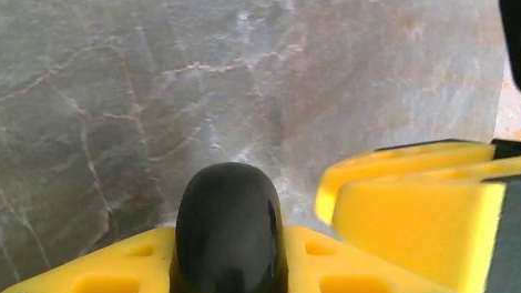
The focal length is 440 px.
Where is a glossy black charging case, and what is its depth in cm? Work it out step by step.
Location: (228, 221)
Endpoints: (173, 258), (286, 258)
Apparent size = 286 - 173 = 113 px
True size: about 1.9 cm
Depth = focal length * true size / apparent size = 440 * 1.9 / 113 = 7.4 cm
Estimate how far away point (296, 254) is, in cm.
7.6
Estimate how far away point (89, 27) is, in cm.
8.9
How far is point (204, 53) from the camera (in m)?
0.116
